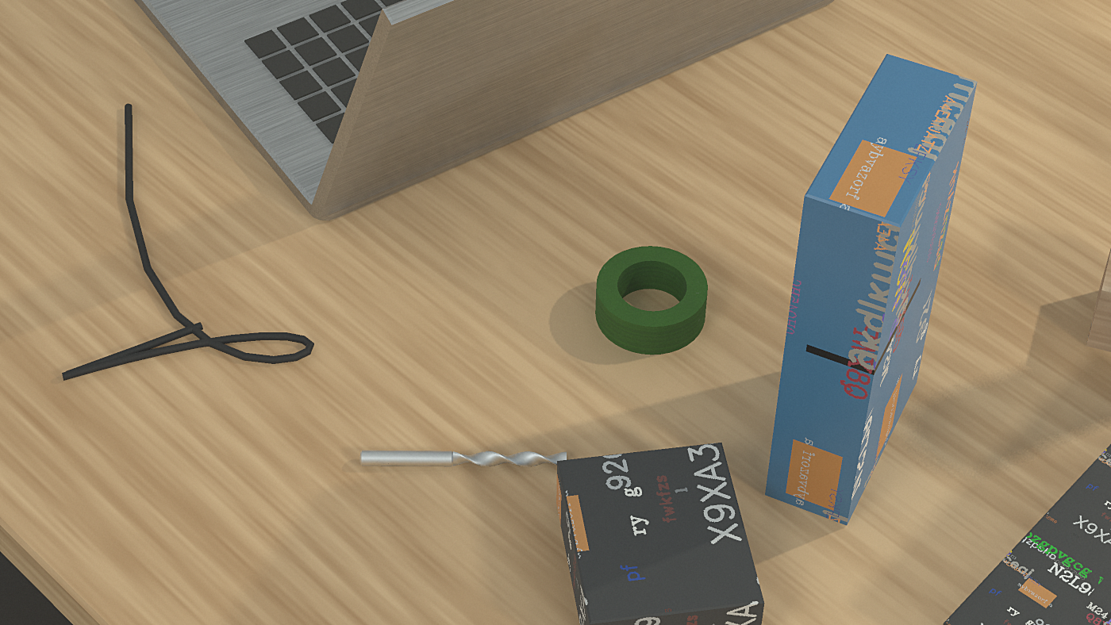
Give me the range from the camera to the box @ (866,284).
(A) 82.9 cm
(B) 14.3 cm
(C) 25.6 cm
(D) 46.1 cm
A
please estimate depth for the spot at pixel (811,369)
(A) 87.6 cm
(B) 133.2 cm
A
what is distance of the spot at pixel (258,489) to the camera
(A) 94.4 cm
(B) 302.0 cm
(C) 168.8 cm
A
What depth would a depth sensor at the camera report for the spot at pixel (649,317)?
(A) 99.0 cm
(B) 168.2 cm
A
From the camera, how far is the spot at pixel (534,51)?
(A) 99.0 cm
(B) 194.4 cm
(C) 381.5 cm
A
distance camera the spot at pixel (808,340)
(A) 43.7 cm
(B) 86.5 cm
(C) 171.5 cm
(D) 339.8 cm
B
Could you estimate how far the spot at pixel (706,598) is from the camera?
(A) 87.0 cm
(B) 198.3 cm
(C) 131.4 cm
A
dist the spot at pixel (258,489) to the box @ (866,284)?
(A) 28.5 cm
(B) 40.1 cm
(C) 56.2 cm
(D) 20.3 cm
A
